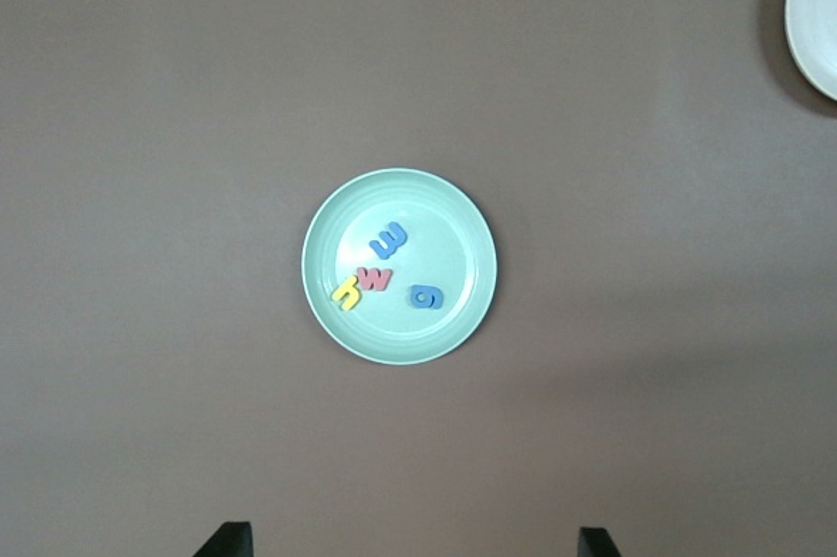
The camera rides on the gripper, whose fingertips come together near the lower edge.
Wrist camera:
- need to line up on the yellow hooked letter, how much each way
[inches]
- 4.0 inches to the left, then 3.2 inches up
- Tell me how far the end effector's fingertips are from the green plate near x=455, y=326. [inches]
- Approx. 16.8 inches
- Looking down the gripper's axis, how far ahead of the tips is the yellow hooked letter in inches?
- Approx. 16.7 inches
